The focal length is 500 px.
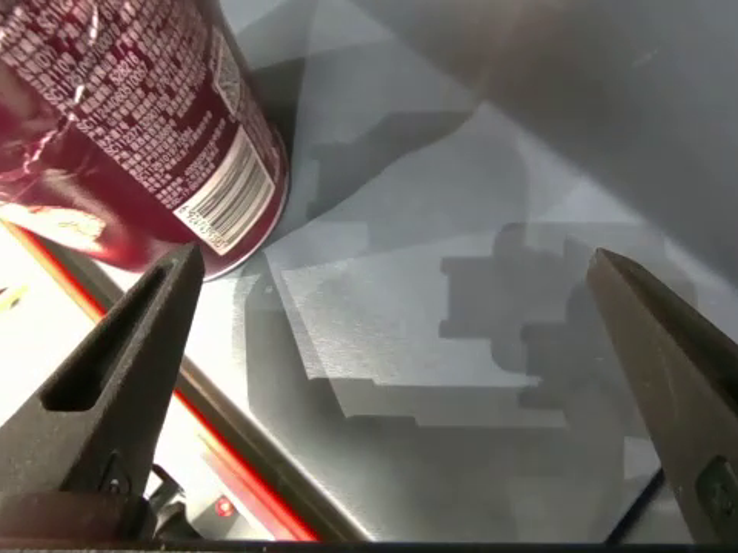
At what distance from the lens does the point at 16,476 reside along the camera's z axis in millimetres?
64

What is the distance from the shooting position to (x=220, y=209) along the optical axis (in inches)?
5.33

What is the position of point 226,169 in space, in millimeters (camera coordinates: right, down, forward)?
(-36, -27, 128)

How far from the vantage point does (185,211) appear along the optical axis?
5.00 inches

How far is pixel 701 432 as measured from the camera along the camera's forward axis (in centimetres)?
8.2

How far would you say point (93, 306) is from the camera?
0.164 meters

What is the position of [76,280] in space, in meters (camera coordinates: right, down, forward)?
(-0.098, 0.001, 0.166)

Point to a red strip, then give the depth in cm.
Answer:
[74, 292], 16.5 cm

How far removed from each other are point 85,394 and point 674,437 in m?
0.101

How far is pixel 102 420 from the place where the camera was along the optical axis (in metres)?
0.073

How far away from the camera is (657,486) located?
0.139 m

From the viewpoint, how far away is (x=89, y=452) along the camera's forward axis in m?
0.069
